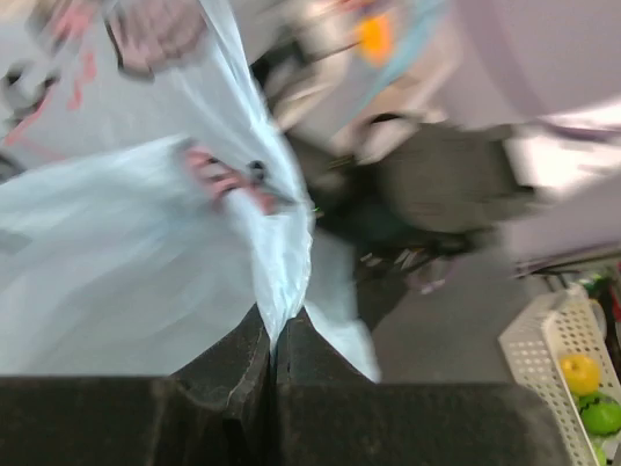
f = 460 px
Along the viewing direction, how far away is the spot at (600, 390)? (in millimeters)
It's 890 millimeters away.

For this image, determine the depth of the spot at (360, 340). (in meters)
I'd say 0.547 meters.

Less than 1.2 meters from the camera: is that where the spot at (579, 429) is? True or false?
true

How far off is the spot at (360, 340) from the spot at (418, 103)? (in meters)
Straight line: 0.315 meters.

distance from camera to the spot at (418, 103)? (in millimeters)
Somewhere near 603 millimeters.

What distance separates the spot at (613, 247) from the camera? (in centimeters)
76.7 centimeters from the camera.

